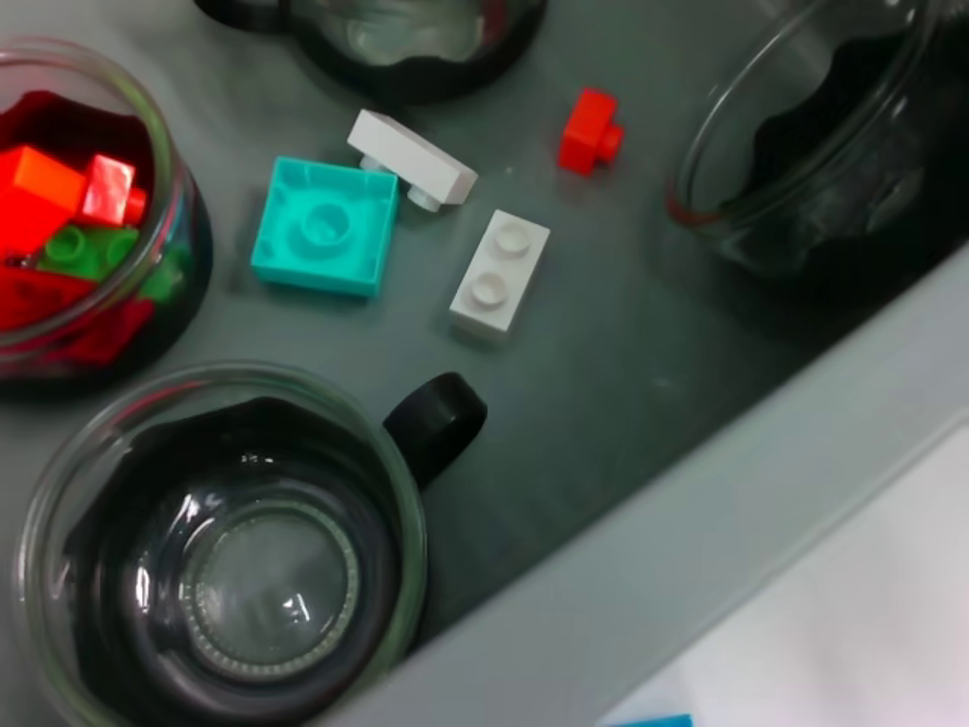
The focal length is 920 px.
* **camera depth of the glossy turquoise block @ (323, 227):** 23.7 cm.
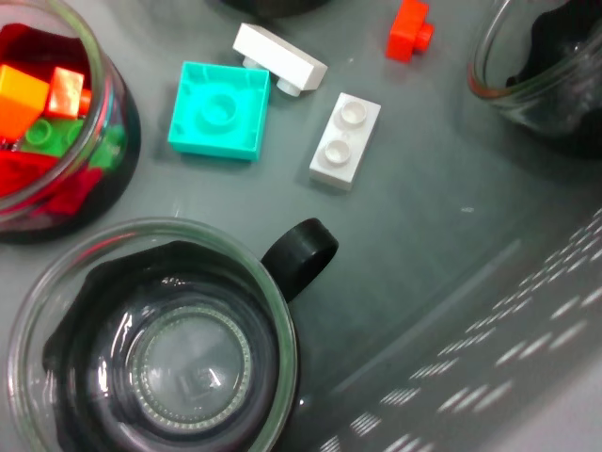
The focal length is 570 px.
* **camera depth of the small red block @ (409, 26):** 20.5 cm.
